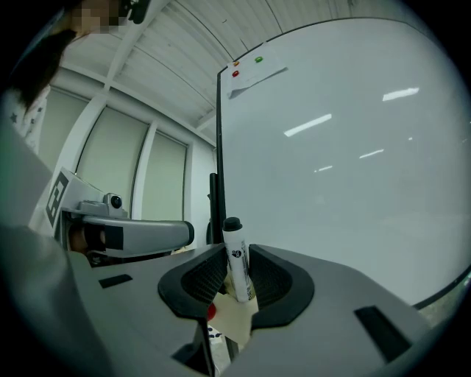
So which is further, the spot at (168, 160) or the spot at (246, 99)? -> the spot at (168, 160)
Depth to the white marker near (236, 267), please. -> 9.4 centimeters
Compute the depth of the spot at (207, 181) in camera coordinates. -> 225.5 centimeters
For this image, determine the depth of the spot at (184, 192). -> 192.8 centimeters
